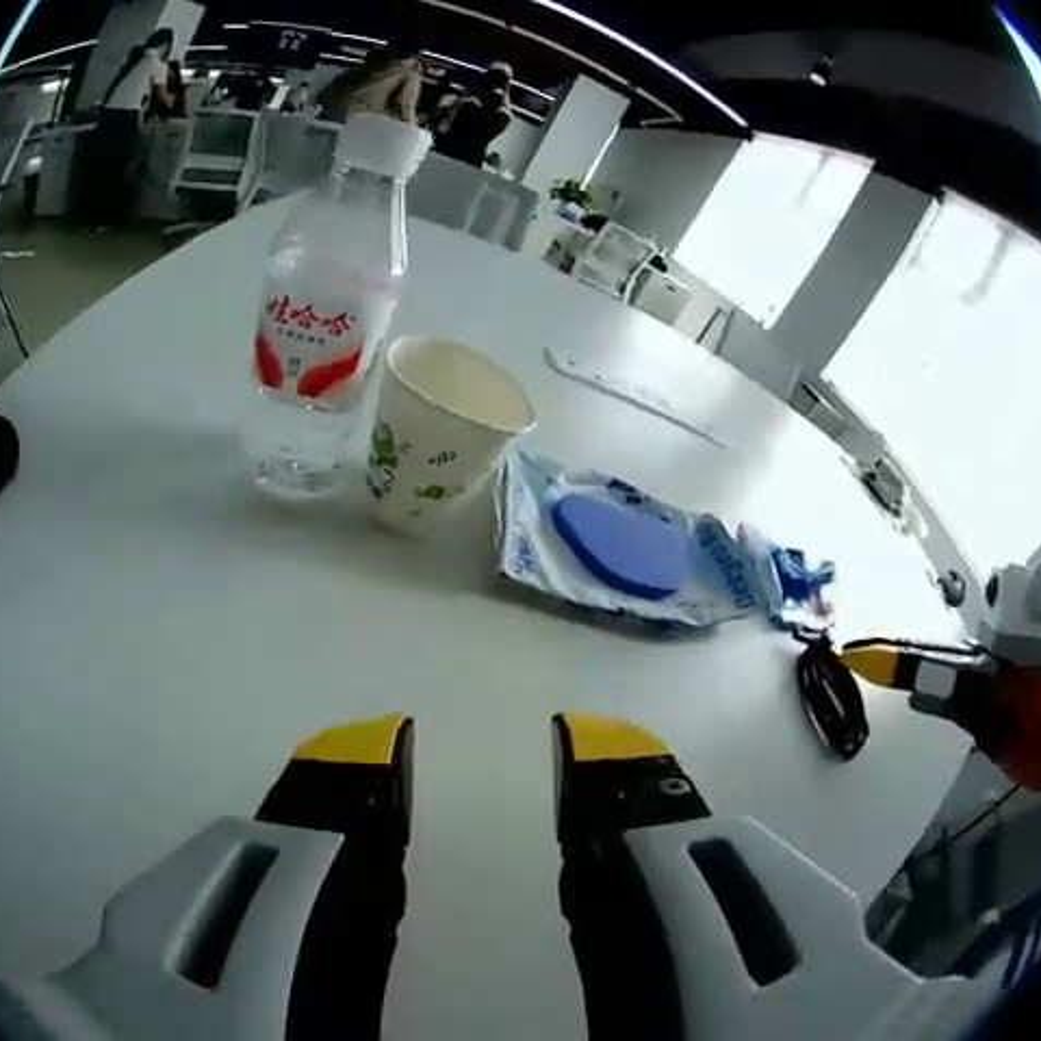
Does the paper cup measure wider than 0.1 m across? Answer yes or no. Answer: No.
The length of the paper cup is what? Answer in a sentence. Answer: I'd say 0.087 m.
Give the depth of the paper cup relative to the camera. Tell me briefly. Answer: 0.172 m or so.
How far does the bottle lie from the point of view of this shot? Answer in a sentence. Answer: Its depth is about 0.136 m.
How far do you reckon the blue disc at (632, 551) is from the paper cup at (450, 413)? Tell me briefly. Answer: Best guess: 0.161 m.
